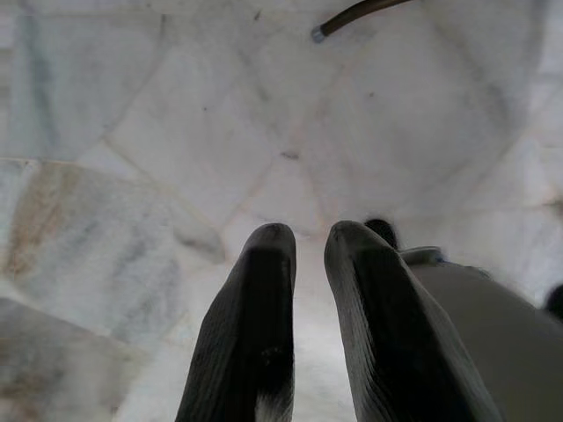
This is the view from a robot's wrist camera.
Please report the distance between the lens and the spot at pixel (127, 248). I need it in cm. 74.8cm
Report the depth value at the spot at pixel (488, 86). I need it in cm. 63.0cm
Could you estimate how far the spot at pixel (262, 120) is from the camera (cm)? 69.2cm
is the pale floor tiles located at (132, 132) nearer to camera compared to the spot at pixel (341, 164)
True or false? False
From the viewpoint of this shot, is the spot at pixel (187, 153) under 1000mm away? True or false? True
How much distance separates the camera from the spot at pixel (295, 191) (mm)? 681mm
